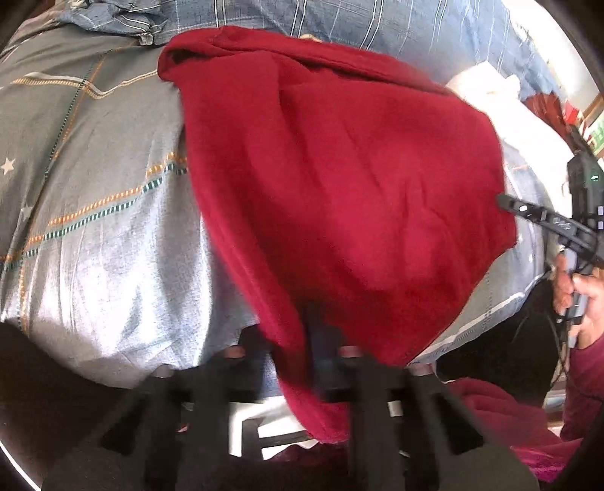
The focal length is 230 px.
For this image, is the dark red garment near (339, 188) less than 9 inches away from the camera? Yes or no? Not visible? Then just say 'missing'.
Yes.
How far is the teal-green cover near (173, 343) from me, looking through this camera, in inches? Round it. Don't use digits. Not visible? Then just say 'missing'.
missing
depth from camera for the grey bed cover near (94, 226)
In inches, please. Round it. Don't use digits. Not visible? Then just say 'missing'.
Four inches.
